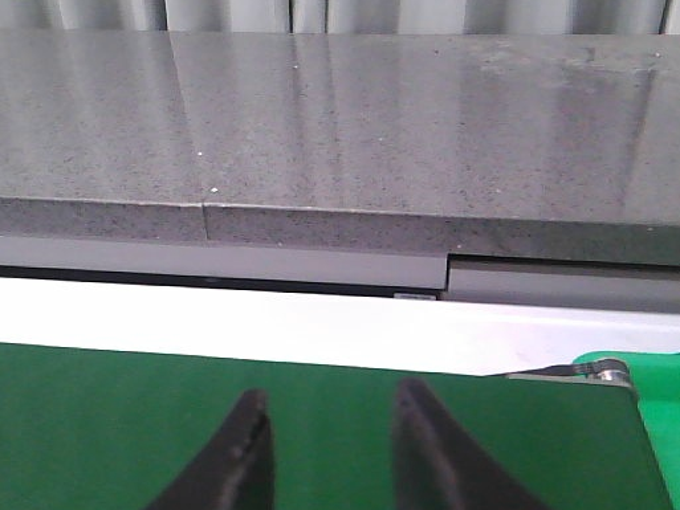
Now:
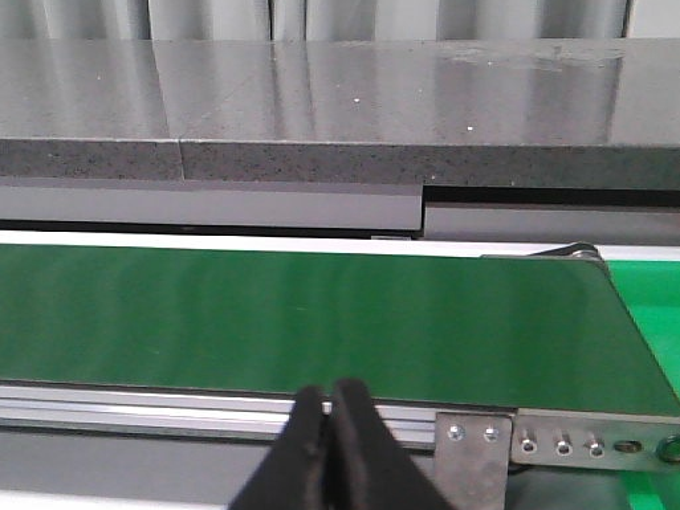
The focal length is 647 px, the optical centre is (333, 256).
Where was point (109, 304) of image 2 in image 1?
[140, 436]
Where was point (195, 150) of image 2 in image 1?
[218, 213]
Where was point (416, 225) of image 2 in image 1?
[441, 285]
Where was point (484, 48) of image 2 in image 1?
[514, 49]
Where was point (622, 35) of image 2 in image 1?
[661, 26]
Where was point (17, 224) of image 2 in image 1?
[43, 271]
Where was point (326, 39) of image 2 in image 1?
[349, 31]
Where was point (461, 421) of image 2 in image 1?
out of view
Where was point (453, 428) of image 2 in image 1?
out of view
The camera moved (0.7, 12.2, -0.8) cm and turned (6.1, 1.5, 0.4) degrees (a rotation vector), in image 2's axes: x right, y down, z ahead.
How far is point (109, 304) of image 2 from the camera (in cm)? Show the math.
Match in image 1: (140, 436)
Lens distortion: small
Corrected for the turn = (140, 436) rotated by (-6.1, -1.5, -0.4) degrees = (115, 516)
Shift in y = 516 - 304 = 212 px
Pixels from centre = 516 - 256 = 260 px
Depth = (focal length * move down - pixels from centre * move ahead) / shift = (647 * 12.2 - 260 * (-0.8)) / 212 = (7893.4 - (-208)) / 212 = 8101.4 / 212 = 38.2 cm
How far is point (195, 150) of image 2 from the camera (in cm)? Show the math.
Match in image 1: (218, 213)
Lens distortion: small
Corrected for the turn = (218, 213) rotated by (-6.1, -1.5, -0.4) degrees = (201, 283)
Shift in y = 283 - 150 = 133 px
Pixels from centre = 283 - 256 = 27 px
Depth = (focal length * move down - pixels from centre * move ahead) / shift = (647 * 12.2 - 27 * (-0.8)) / 133 = (7893.4 - (-21.6)) / 133 = 7915 / 133 = 59.5 cm
